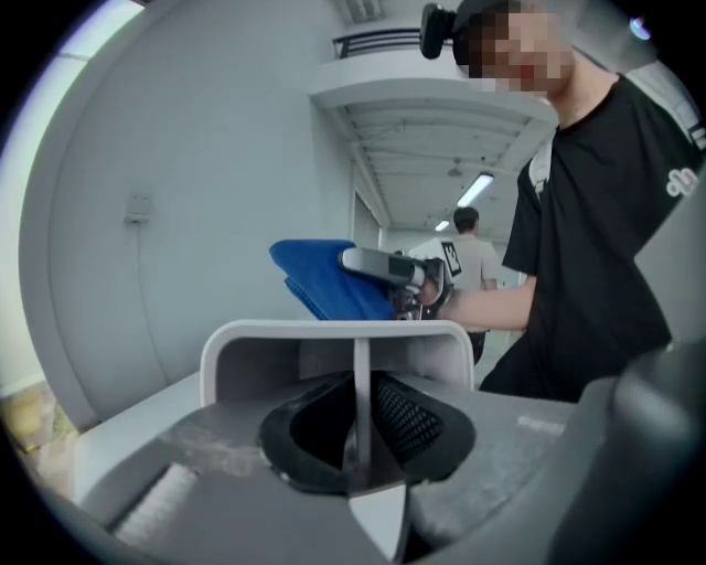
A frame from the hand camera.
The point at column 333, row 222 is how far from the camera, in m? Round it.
It's about 1.55 m away.
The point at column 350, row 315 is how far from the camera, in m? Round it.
It's about 0.15 m away.
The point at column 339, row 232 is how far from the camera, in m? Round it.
It's about 1.70 m away.
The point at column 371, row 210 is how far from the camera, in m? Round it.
It's about 3.36 m away.
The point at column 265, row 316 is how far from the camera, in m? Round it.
It's about 0.83 m away.
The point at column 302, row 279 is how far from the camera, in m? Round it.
It's about 0.14 m away.
